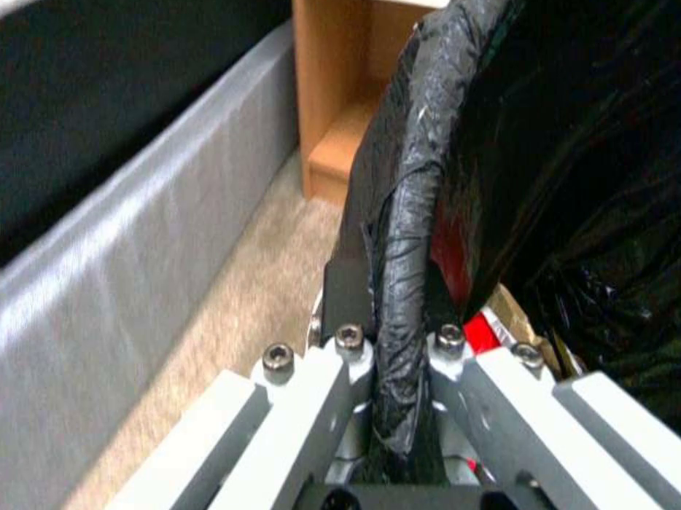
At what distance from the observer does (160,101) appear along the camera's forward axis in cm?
44.6

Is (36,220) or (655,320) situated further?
(36,220)

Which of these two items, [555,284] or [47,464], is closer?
[555,284]

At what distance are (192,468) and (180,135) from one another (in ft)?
1.468

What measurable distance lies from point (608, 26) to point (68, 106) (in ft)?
1.383

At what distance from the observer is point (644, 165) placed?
0.600 feet

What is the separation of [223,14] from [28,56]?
0.270m

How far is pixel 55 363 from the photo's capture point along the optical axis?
1.060 feet

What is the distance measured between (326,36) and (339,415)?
0.590 metres

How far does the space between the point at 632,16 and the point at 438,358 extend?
13.4cm

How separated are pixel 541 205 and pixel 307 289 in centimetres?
39.4

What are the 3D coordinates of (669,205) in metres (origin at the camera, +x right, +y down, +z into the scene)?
(0.175, -0.020, 0.186)

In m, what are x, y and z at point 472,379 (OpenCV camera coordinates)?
(0.031, 0.022, 0.082)

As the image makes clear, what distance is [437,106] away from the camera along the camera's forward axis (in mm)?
90

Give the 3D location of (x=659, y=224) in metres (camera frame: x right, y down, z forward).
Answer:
(0.175, -0.012, 0.192)

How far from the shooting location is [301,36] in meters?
0.528

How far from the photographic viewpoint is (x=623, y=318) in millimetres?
219

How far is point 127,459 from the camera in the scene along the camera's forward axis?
404mm

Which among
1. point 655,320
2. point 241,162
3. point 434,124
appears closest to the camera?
point 434,124

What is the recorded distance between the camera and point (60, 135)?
1.119ft

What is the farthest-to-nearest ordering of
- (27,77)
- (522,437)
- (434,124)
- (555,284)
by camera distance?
(27,77)
(555,284)
(434,124)
(522,437)

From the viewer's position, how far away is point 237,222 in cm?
57.6
